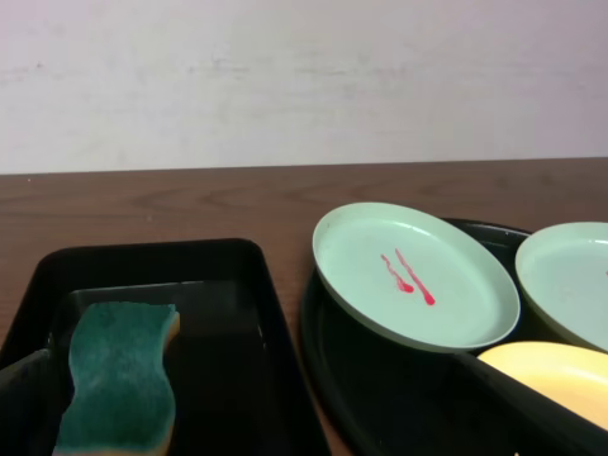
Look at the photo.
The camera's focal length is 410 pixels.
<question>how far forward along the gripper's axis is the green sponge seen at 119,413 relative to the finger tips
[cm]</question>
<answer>9.5 cm</answer>
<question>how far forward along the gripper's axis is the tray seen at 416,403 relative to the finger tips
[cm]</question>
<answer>12.9 cm</answer>
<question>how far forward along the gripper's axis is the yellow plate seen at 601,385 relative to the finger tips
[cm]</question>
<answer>14.3 cm</answer>
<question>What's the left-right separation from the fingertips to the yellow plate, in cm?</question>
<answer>25.0 cm to the right</answer>
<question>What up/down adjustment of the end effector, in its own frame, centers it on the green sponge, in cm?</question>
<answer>12.9 cm down</answer>
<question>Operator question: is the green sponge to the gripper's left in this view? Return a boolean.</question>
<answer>True</answer>
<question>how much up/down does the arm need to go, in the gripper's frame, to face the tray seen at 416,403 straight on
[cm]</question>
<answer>15.9 cm down</answer>
